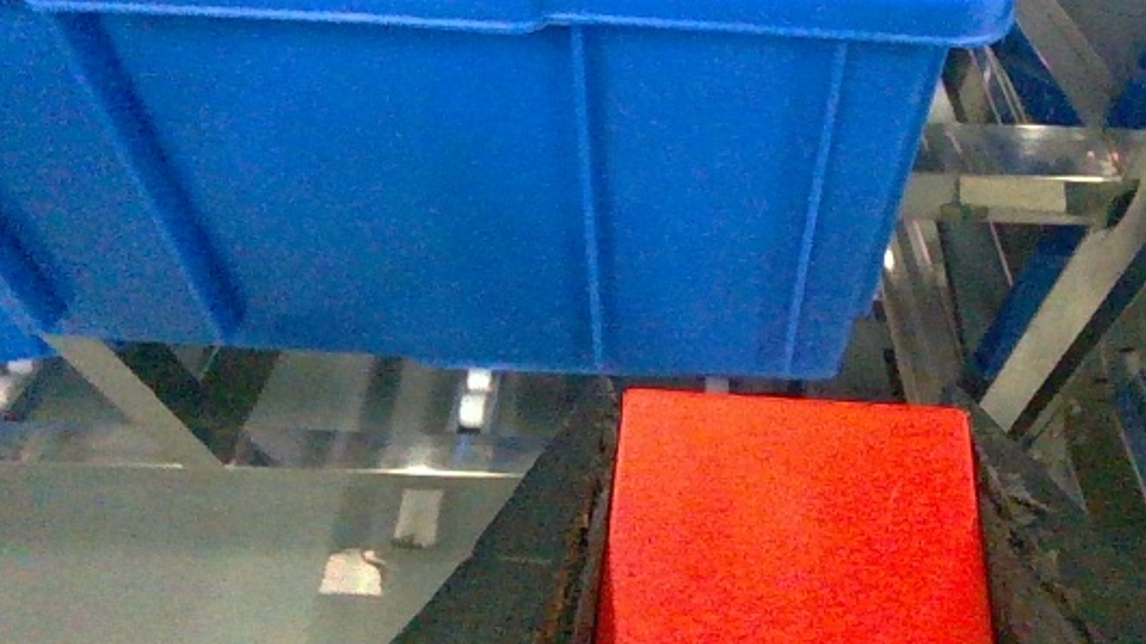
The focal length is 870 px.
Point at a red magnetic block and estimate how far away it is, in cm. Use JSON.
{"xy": [794, 556], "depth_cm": 7.6}
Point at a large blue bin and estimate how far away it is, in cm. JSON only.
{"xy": [463, 20], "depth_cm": 20.4}
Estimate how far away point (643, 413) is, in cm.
8.5
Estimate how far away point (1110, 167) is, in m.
0.458
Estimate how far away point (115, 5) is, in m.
0.205
